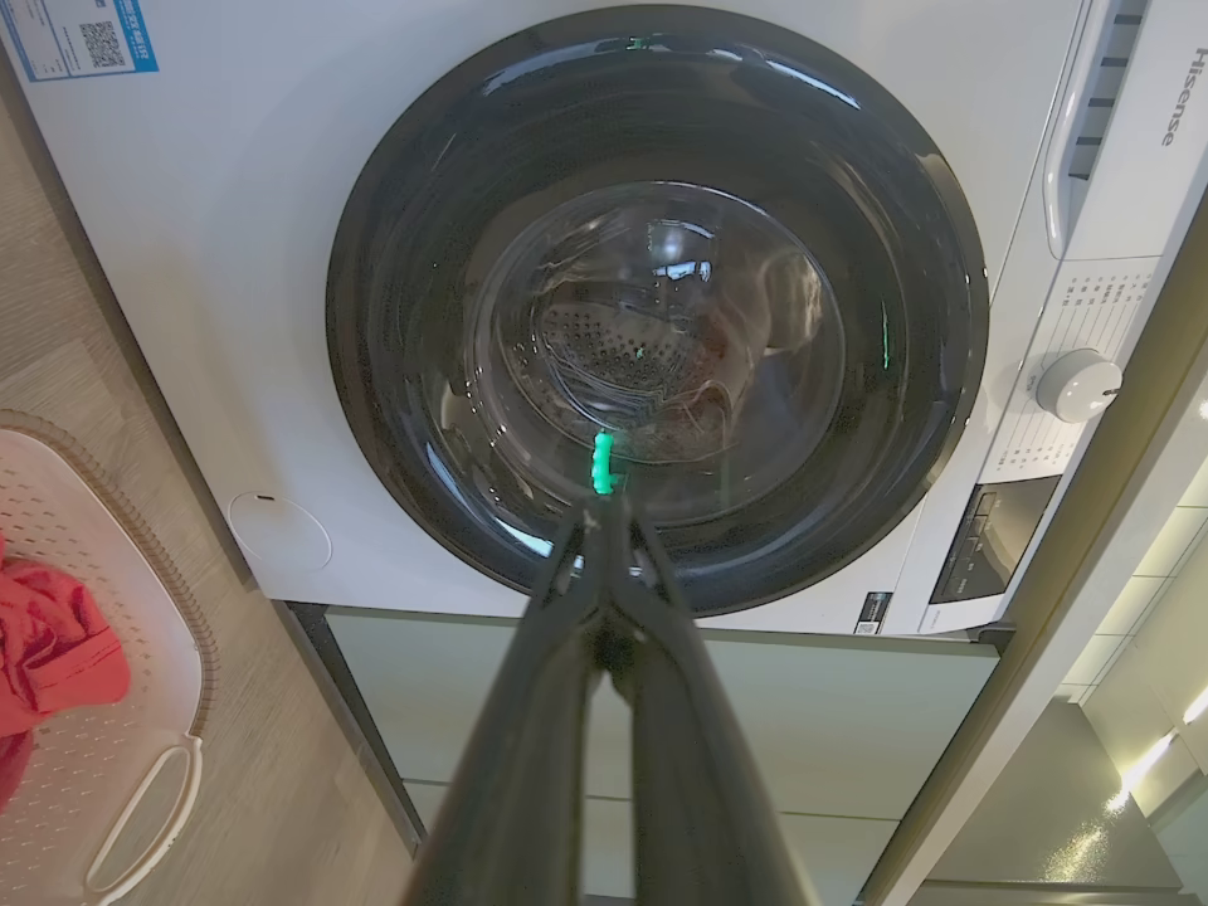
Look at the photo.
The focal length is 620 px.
Tell me if the white knob would slide into a 6.4 centimetres opening without touching the sides. yes
Tell me the distance from the viewpoint to the white knob. Answer in a sentence. The depth is 42.4 centimetres.
